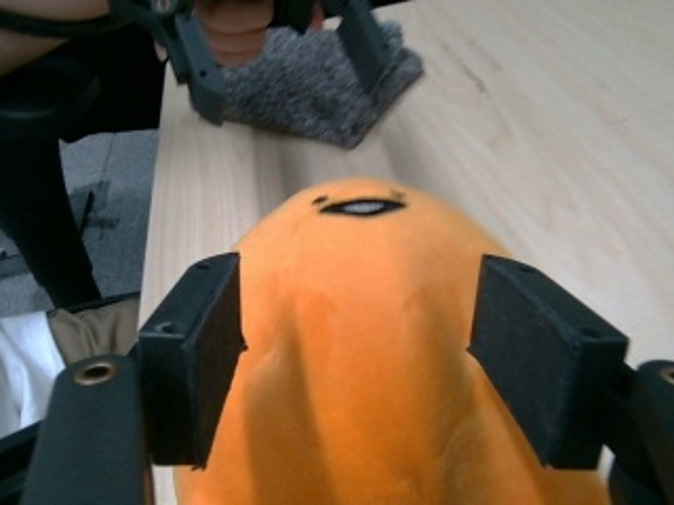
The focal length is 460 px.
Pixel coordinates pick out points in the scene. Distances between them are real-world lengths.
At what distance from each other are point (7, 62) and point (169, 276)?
0.743ft

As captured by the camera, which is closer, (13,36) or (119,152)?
(13,36)

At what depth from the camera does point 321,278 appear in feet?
0.422

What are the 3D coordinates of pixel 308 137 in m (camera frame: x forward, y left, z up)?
(0.347, 0.022, 0.087)

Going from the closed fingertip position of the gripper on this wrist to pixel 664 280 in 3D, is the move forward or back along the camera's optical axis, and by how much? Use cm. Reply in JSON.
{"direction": "forward", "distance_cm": 12.0}

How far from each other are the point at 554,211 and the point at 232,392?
0.771 ft

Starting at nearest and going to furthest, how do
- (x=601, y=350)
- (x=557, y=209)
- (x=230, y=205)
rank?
(x=601, y=350) → (x=557, y=209) → (x=230, y=205)

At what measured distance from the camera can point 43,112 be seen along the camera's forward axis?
12.80 inches

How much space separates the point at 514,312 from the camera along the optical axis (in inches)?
3.36

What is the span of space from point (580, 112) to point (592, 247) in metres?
0.129

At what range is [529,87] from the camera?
36.0cm

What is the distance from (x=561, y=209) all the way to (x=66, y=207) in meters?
0.448

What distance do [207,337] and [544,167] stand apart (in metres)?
0.280

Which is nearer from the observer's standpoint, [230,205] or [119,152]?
[230,205]

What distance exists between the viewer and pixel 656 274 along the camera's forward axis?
0.774 feet

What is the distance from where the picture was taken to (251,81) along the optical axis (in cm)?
35.9

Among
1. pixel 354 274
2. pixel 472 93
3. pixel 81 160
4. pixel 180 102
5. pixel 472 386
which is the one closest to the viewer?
pixel 472 386

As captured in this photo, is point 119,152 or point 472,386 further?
point 119,152

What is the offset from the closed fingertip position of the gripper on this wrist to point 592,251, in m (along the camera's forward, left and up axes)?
(0.137, -0.133, 0.007)

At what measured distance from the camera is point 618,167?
0.953 ft

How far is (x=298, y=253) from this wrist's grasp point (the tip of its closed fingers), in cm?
2.9

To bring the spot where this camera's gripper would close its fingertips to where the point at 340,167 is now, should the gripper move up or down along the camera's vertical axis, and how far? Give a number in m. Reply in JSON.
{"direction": "up", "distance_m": 0.066}

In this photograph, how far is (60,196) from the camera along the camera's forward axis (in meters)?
0.440

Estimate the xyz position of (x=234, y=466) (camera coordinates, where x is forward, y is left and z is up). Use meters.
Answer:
(0.098, 0.022, -0.047)

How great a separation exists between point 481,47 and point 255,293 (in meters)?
0.372

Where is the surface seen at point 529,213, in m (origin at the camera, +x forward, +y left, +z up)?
(0.273, -0.112, 0.023)

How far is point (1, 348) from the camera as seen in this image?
30.7cm
